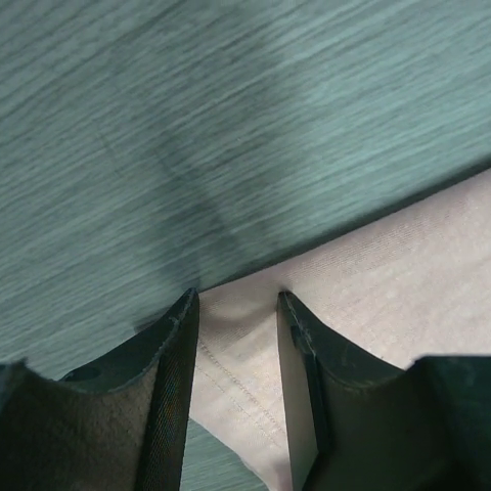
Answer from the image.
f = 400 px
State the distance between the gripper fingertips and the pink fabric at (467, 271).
8 centimetres.
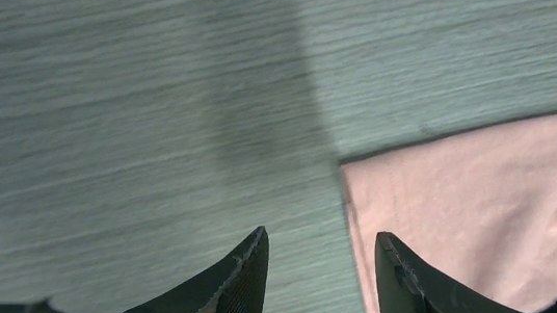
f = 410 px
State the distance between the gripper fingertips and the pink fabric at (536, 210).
13 centimetres.
